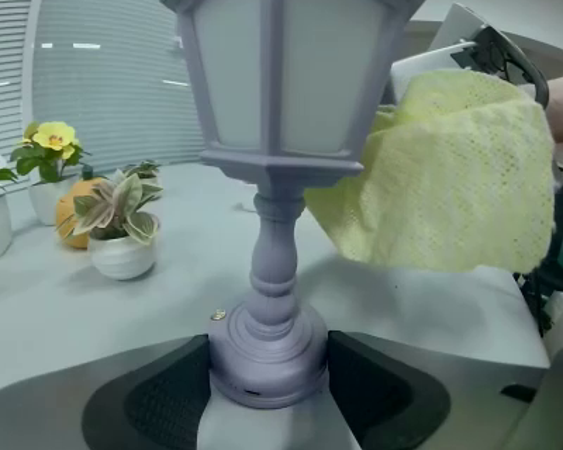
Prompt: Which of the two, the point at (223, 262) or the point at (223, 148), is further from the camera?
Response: the point at (223, 262)

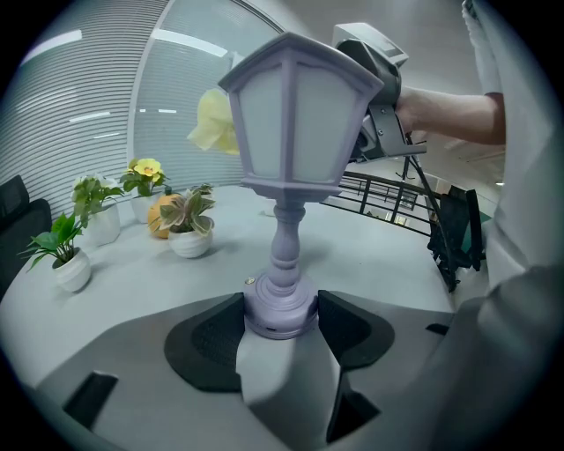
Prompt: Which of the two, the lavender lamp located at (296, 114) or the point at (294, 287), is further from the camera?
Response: the point at (294, 287)

